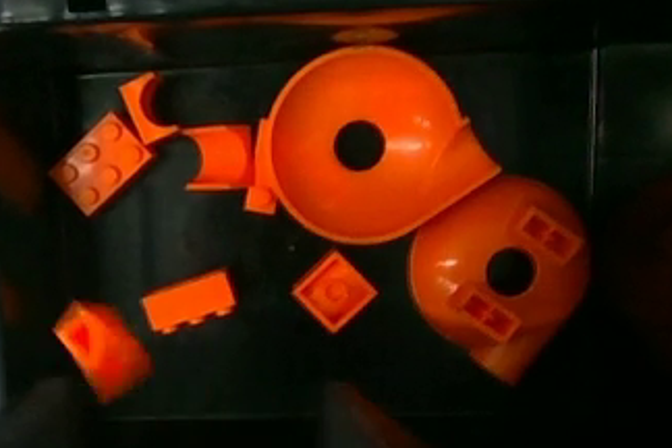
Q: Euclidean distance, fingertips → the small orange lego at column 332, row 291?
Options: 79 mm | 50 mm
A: 79 mm
